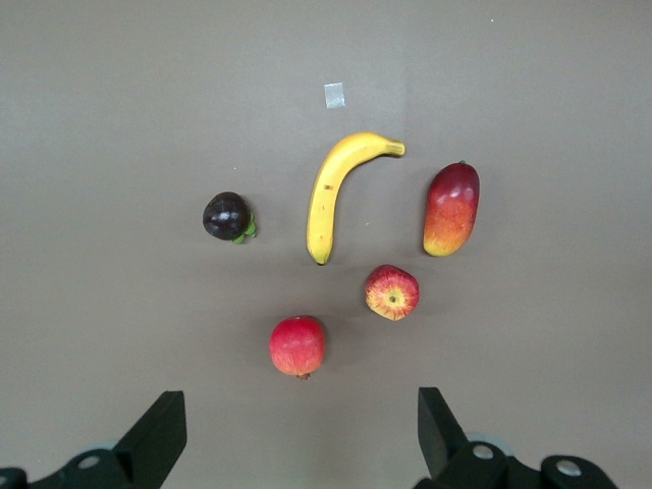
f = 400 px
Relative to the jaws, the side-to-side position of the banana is 4.7 centimeters right.
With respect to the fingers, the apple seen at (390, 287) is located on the right.
